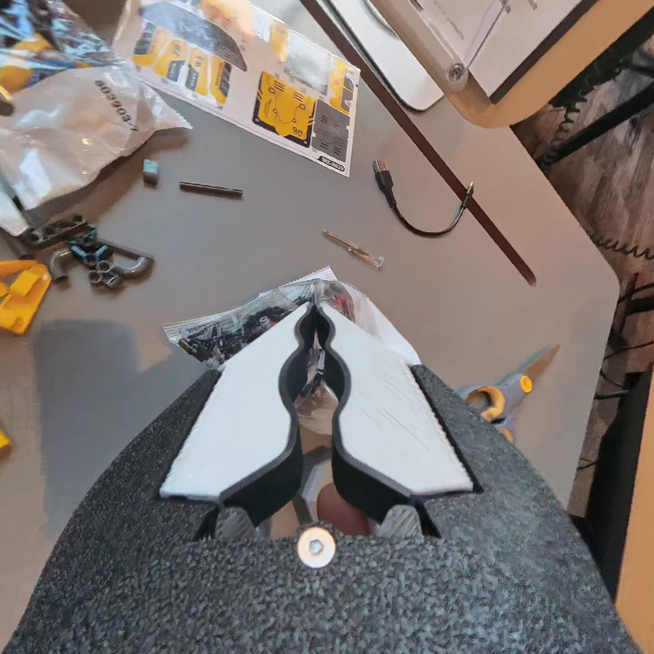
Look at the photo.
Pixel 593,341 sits 44.2 centimeters from the camera.
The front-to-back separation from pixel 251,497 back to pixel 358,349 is 4.1 centimeters.
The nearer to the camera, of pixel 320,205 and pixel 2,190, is pixel 2,190.
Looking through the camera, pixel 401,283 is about 30.6 centimeters away.
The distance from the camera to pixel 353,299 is 17.1 centimeters.
